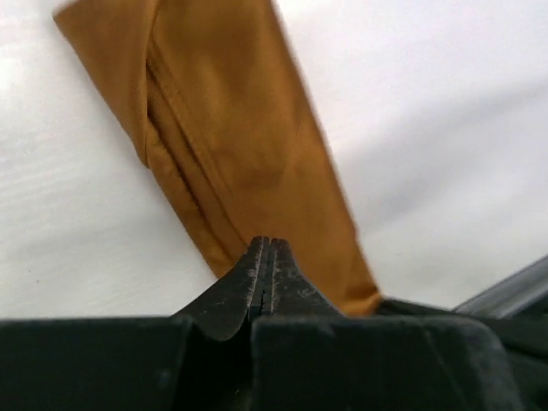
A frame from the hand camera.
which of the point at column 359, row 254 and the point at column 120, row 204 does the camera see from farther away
point at column 359, row 254
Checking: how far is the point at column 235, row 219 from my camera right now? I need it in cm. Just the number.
21.3
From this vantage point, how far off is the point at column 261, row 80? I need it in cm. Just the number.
18.6
